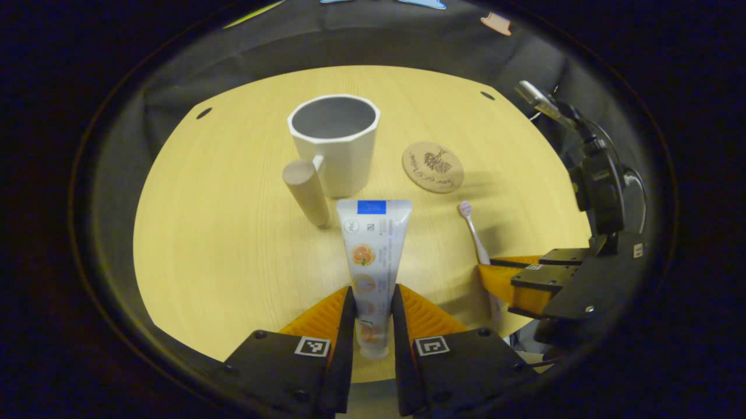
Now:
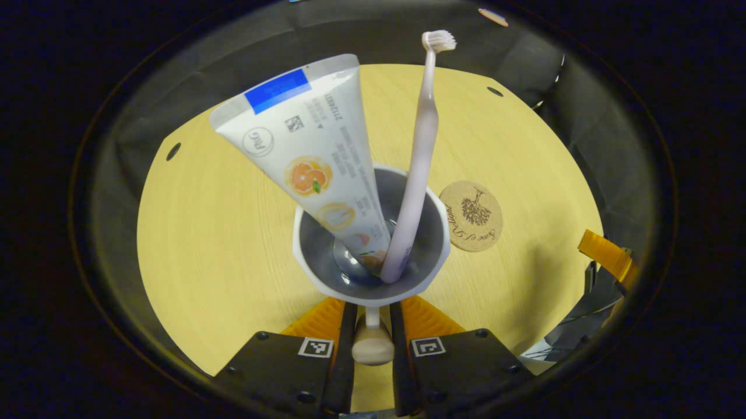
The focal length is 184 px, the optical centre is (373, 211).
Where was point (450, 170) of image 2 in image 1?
[421, 135]
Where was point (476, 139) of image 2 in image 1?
[455, 120]
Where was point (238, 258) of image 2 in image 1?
[242, 174]
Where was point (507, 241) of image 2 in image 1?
[466, 193]
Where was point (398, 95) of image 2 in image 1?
[400, 86]
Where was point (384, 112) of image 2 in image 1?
[382, 96]
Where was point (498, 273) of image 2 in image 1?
[452, 217]
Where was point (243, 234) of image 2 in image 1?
[253, 160]
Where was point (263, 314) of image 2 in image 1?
[241, 215]
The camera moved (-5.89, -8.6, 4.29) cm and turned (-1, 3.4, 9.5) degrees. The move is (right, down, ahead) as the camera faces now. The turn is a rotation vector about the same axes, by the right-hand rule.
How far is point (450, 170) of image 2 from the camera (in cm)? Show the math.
In image 1: (421, 135)
Lens distortion: too large to triangulate
Estimated depth ≈ 20.3 cm
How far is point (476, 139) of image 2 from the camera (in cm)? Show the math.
In image 1: (455, 120)
Lens distortion: too large to triangulate
Estimated depth ≈ 23.2 cm
